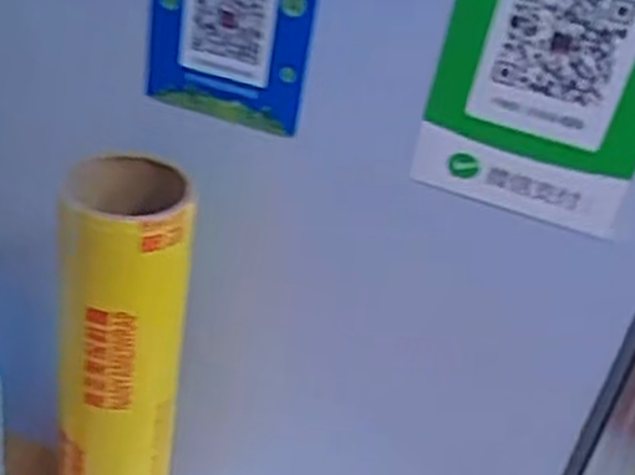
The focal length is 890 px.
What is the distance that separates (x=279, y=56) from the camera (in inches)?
22.58

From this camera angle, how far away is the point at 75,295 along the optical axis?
550 millimetres

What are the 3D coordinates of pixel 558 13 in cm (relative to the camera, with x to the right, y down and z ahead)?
(12.5, -11.8, 50.2)

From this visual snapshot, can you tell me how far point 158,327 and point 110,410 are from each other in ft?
0.244

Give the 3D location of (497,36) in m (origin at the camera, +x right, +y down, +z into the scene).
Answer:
(0.097, -0.110, 0.519)

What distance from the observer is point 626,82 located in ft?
1.626

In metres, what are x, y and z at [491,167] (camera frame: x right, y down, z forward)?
(0.101, -0.041, 0.551)

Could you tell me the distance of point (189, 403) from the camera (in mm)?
758

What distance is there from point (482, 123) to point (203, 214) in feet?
0.744

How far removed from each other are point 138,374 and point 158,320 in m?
0.046

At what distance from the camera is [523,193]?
1.811ft

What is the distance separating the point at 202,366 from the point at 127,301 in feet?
0.692

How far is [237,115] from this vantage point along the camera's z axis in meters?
0.598

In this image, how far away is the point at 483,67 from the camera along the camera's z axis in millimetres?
526

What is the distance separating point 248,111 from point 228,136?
28 mm

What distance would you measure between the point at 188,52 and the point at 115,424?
0.833ft

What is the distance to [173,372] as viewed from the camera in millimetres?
589

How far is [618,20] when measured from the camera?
0.493 meters
